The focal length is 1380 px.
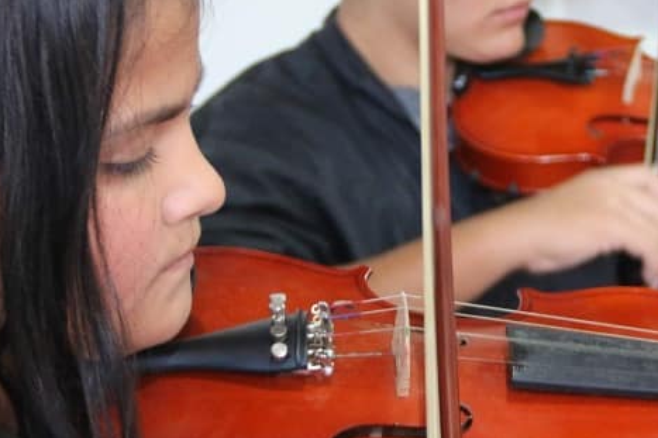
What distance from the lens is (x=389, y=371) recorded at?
87 centimetres

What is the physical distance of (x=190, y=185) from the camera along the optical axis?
0.69 metres

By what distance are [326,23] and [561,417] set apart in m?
0.65

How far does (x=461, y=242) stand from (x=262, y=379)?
0.32 m

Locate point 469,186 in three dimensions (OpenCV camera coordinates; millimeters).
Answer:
(142, -33, 1395)

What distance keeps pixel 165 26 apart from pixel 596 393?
0.35 meters

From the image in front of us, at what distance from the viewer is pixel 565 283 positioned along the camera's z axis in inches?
52.2

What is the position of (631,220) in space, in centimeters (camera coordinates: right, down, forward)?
(24, 0, 110)

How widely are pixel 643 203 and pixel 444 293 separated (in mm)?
498

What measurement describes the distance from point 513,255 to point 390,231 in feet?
0.64

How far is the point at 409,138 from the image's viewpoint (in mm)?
1303

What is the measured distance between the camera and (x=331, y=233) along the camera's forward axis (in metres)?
1.26

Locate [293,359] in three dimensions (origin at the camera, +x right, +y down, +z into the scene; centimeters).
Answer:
(-2, 9, 85)

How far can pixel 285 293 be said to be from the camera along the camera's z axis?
960 millimetres

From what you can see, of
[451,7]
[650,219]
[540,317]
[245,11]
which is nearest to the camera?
[540,317]

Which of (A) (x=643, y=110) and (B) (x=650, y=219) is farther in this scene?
(A) (x=643, y=110)

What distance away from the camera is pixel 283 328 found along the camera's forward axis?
0.87 meters

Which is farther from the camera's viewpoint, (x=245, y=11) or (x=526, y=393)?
(x=245, y=11)

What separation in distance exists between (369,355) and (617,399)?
0.52 feet

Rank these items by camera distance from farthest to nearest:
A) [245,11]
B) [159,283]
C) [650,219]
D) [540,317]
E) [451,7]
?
[245,11]
[451,7]
[650,219]
[540,317]
[159,283]

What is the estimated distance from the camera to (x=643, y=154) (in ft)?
4.43

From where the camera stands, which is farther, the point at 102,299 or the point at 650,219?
the point at 650,219

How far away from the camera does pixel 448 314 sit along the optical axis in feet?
2.16
